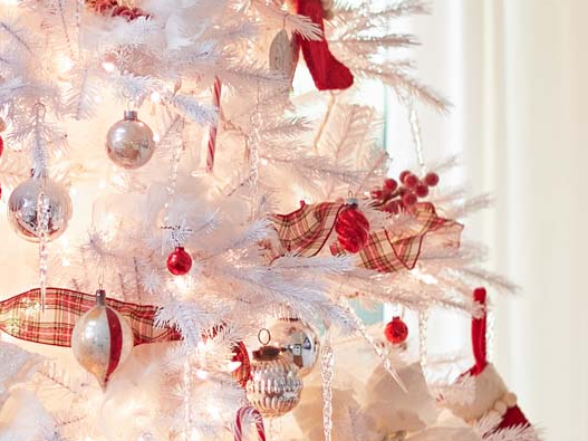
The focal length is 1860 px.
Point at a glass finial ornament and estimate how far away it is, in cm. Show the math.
Location: (100, 338)
Endpoints: (100, 290), (104, 387)
Apparent span = sqrt((104 - 100)**2 + (387 - 290)**2) = 97 px
True span ~ 9.4 cm
Distance = focal length * true span / apparent span = 1860 * 9.4 / 97 = 180.2 cm
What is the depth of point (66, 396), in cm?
189.1
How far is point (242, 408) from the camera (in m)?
1.858
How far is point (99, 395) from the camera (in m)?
1.879
